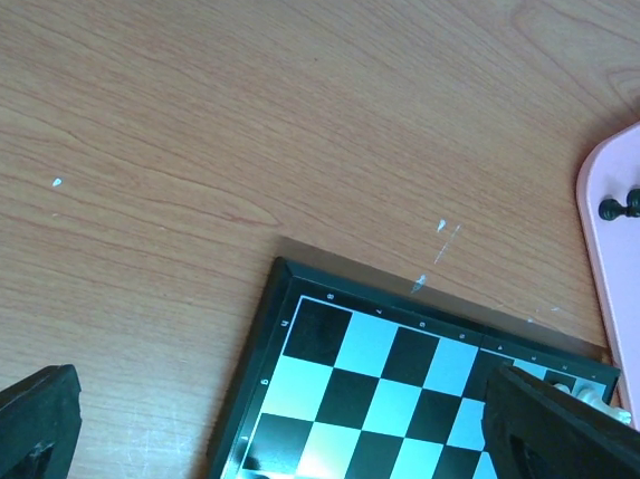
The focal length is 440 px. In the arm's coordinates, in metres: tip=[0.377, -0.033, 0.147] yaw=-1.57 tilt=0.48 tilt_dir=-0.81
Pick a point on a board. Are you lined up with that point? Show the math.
Board: pixel (355, 403)
Spot straight below the gripper: (187, 275)
Offset right in the picture ~ 0.089 m
Offset up in the picture ~ -0.076 m
Picture right, in the arm's axes = (cos(yaw), sin(yaw)) = (cos(-1.57), sin(-1.57)) = (0.001, -1.000)
Picture up, in the arm's axes = (-sin(yaw), cos(yaw)) = (1.000, 0.001)
Move = offset right * picture right + offset up * picture up = 0.089 * (0.001, -1.000) + (-0.076) * (1.000, 0.001) = (-0.076, -0.089) m
Target = tip + move = (0.377, -0.033) + (-0.076, -0.089) = (0.301, -0.122) m
Distance to move = sqrt((-0.076)**2 + (-0.089)**2) = 0.117 m
Lined up (within 0.02 m)? 0.117 >= 0.02, so no
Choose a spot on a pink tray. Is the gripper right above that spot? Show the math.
Pink tray: pixel (609, 174)
Spot straight below the gripper: (187, 275)
Offset right in the picture ~ 0.295 m
Offset up in the picture ~ 0.054 m
Picture right, in the arm's axes = (cos(yaw), sin(yaw)) = (cos(-1.57), sin(-1.57)) = (0.001, -1.000)
Picture up, in the arm's axes = (-sin(yaw), cos(yaw)) = (1.000, 0.001)
Move = offset right * picture right + offset up * picture up = 0.295 * (0.001, -1.000) + 0.054 * (1.000, 0.001) = (0.054, -0.295) m
Target = tip + move = (0.377, -0.033) + (0.054, -0.295) = (0.431, -0.328) m
Distance to move = sqrt(0.054**2 + (-0.295)**2) = 0.300 m
Lined up (within 0.02 m)? 0.300 >= 0.02, so no
